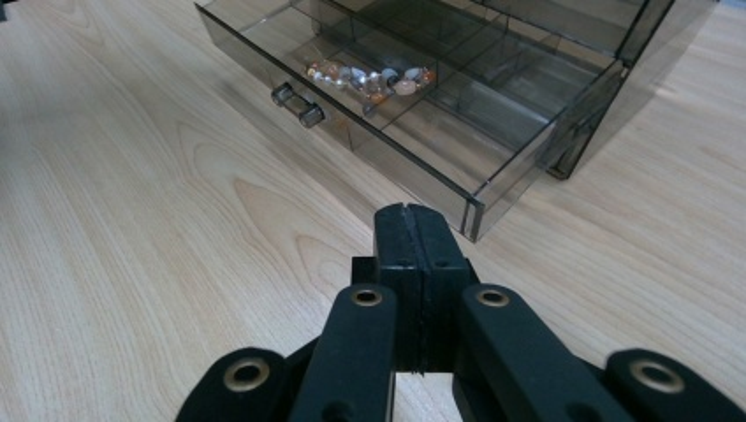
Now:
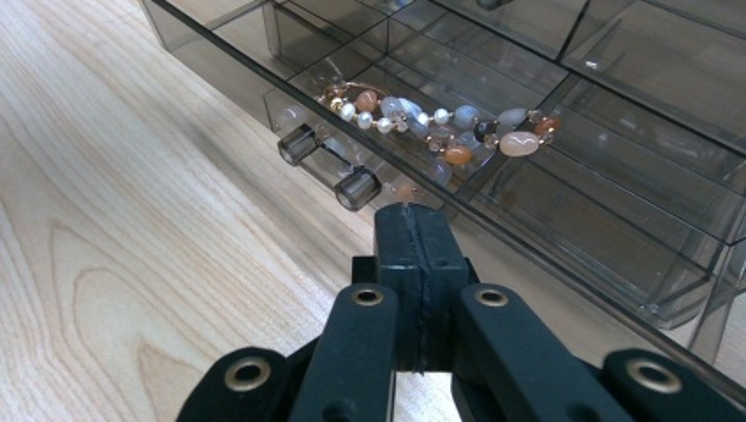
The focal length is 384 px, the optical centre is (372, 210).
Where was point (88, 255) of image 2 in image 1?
[199, 137]
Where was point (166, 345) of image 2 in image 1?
[248, 179]
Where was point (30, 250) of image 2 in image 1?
[165, 133]
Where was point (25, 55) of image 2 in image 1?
[149, 35]
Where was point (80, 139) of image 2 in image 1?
[188, 80]
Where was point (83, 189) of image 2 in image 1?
[193, 105]
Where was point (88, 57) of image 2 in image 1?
[189, 35]
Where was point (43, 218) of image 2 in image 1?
[170, 119]
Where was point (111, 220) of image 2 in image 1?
[212, 120]
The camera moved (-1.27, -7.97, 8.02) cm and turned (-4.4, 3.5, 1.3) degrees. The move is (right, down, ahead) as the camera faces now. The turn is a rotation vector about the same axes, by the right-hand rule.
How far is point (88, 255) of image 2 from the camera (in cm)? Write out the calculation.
Same point in image 1: (199, 137)
Lens distortion: small
Without the rotation = (199, 137) rotated by (4.4, -3.5, -1.3) degrees = (164, 108)
Disparity in y = 108 - 255 = -147 px
Pixels from centre = 108 - 210 = -102 px
Depth = (focal length * move down - pixels from centre * move ahead) / disparity = (384 * (-7.97) - (-102) * 8.02) / (-147) = (-3060.48 - (-818.04)) / (-147) = -2242.44 / (-147) = 15.3 cm
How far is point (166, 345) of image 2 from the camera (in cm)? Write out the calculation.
Same point in image 1: (248, 179)
Lens distortion: small
Without the rotation = (248, 179) rotated by (4.4, -3.5, -1.3) degrees = (219, 151)
Disparity in y = 151 - 345 = -194 px
Pixels from centre = 151 - 210 = -59 px
Depth = (focal length * move down - pixels from centre * move ahead) / disparity = (384 * (-7.97) - (-59) * 8.02) / (-194) = (-3060.48 - (-473.18)) / (-194) = -2587.3 / (-194) = 13.3 cm
